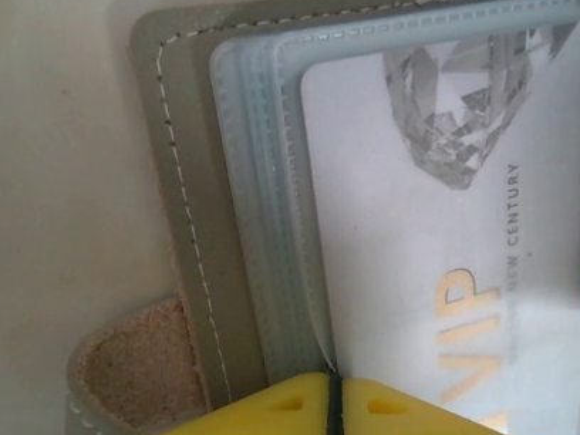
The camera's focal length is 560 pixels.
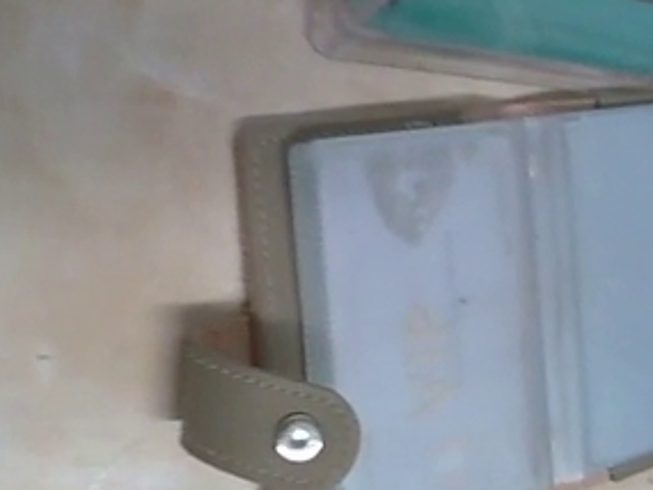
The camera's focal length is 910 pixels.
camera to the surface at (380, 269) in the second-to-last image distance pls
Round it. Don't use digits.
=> nine centimetres
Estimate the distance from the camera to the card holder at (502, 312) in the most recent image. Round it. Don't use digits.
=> twenty-two centimetres
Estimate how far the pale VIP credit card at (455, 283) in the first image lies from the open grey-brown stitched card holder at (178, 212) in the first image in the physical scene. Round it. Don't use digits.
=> five centimetres
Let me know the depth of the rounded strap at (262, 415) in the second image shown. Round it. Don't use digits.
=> eighteen centimetres
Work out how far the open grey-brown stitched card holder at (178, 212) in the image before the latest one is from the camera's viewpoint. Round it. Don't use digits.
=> eight centimetres
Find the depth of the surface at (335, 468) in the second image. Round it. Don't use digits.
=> nineteen centimetres
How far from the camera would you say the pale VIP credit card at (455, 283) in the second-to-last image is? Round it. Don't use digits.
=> nine centimetres
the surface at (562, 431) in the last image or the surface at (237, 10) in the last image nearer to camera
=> the surface at (237, 10) in the last image
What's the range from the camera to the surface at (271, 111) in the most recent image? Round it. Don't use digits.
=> twenty centimetres
